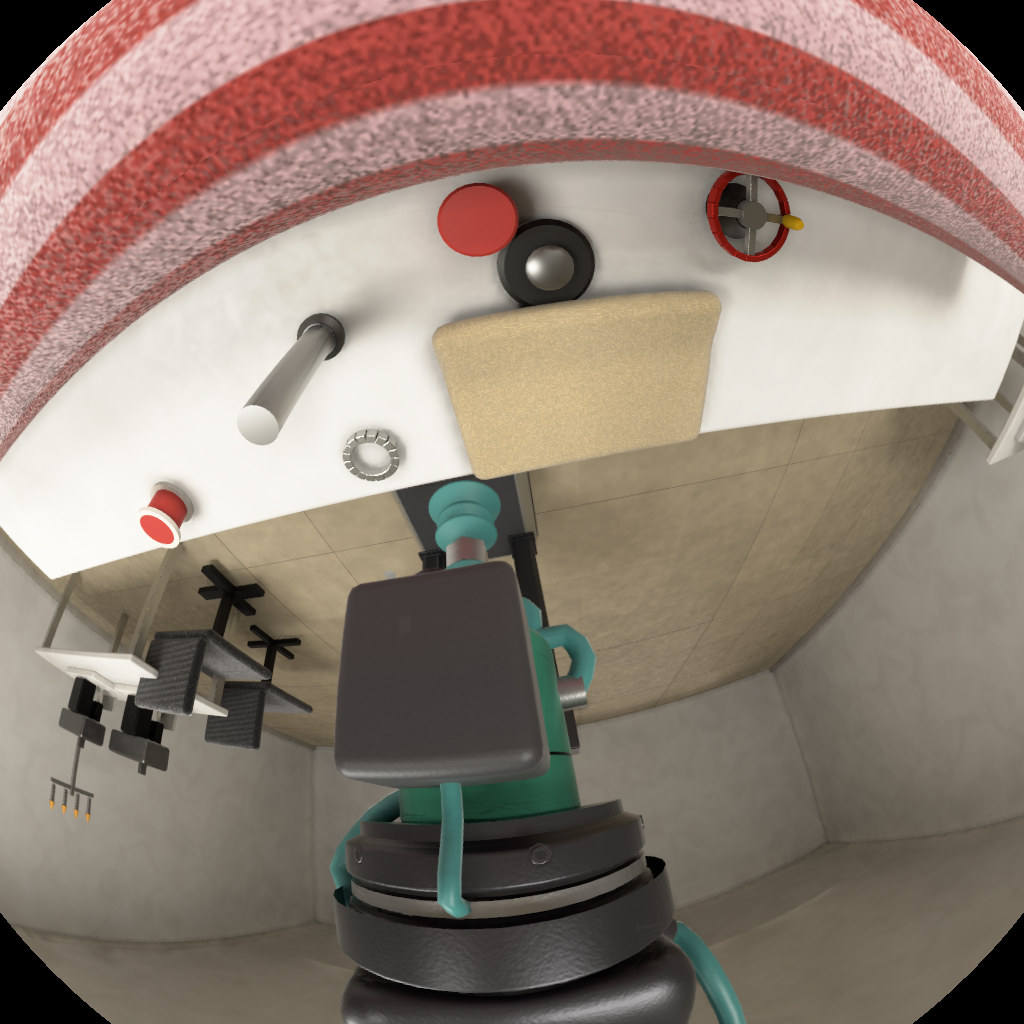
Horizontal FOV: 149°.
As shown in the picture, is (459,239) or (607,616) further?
(607,616)

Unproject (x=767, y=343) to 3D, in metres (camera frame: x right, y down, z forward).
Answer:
(0.349, -0.230, 0.422)

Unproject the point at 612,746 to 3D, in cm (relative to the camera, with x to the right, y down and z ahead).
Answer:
(150.1, 350.1, 500.2)

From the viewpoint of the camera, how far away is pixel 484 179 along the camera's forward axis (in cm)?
27.3

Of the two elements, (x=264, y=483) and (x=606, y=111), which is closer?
(x=606, y=111)

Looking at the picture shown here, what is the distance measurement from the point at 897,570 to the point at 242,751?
815.3 cm

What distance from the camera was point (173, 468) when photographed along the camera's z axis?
44.1cm

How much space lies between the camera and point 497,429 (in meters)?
0.448

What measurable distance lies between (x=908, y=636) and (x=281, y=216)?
4.918 m

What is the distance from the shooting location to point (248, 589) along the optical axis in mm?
1803

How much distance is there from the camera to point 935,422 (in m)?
1.591

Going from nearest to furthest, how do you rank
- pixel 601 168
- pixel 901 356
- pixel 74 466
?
pixel 601 168 < pixel 74 466 < pixel 901 356

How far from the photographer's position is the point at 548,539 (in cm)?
190.8

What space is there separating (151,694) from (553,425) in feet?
6.741

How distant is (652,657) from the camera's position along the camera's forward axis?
11.273ft

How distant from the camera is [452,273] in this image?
0.341m

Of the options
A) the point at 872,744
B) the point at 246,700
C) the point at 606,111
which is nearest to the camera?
the point at 606,111

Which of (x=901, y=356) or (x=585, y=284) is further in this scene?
(x=901, y=356)

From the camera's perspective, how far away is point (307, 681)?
3.041m

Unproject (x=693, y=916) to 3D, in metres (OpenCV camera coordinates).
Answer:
(2.270, 5.060, 2.609)

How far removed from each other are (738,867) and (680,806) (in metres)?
1.460

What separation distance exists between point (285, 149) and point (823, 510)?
3.002m

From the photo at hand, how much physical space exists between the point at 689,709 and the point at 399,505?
5847 millimetres
